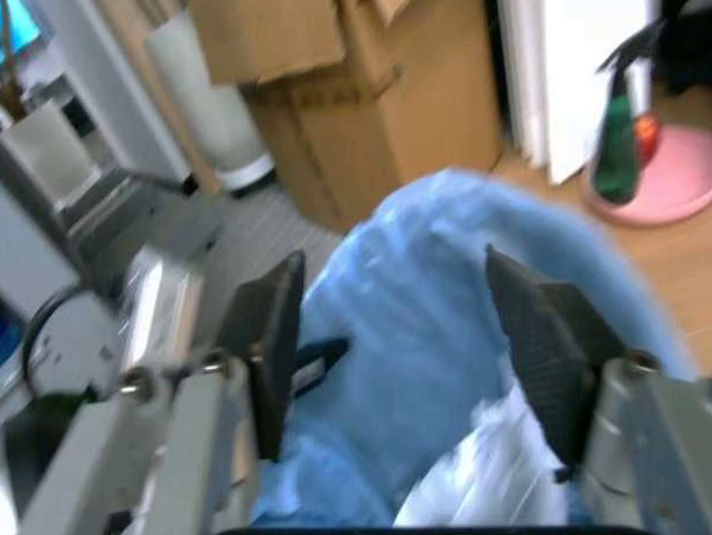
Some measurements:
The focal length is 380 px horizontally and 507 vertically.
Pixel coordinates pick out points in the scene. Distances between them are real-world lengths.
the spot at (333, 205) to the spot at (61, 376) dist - 61.6 centimeters
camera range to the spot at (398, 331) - 26.5 centimeters
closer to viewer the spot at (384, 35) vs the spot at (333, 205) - the spot at (384, 35)
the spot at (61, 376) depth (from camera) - 46.3 centimeters
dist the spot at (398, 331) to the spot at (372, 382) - 3.7 centimeters
